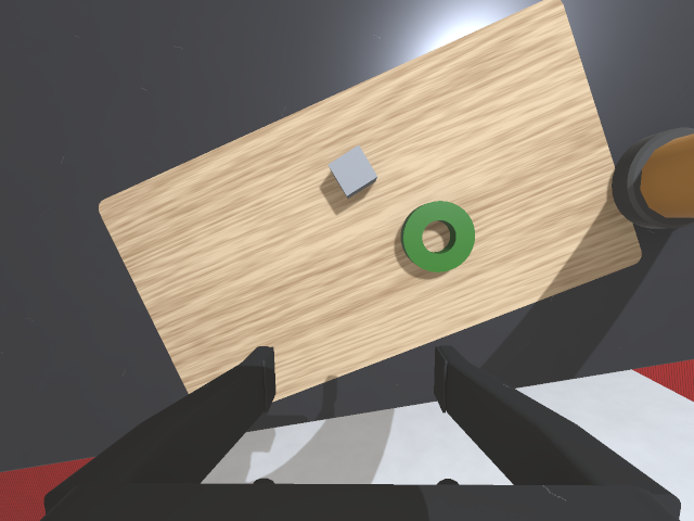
Left/right offset of the roll of tape at [454, 245] with respect to the end effector (centimeters)? Format: JSON Positive means right. Answer: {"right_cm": 9.6}
Give the two-axis move, ignoring depth, that centers the gripper on the block at [352, 172]. [centimeters] Format: JSON Positive means right and down. Answer: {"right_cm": -0.1, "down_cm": -11.0}
How far forward is the block at [352, 172], measured from the fingertips along where the gripper points (centimeters)? Format: JSON Answer: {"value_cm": 14.7}
How far should I advance the hand so its fingertips are level with the roll of tape at [454, 245] (centimeters)? Format: JSON Answer: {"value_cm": 15.7}
